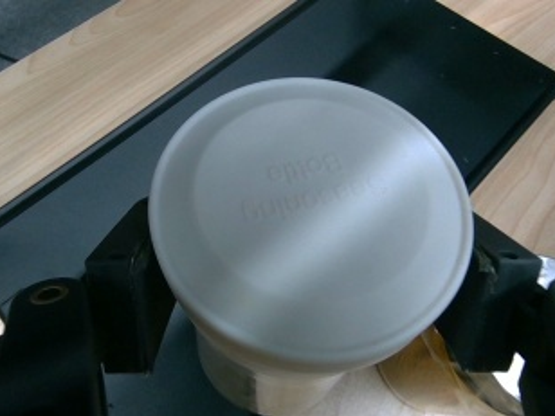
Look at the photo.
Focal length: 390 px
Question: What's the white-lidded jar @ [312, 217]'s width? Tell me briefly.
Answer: Looks like 63 mm.

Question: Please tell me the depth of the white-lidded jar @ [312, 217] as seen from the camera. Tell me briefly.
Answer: Its depth is about 77 mm.

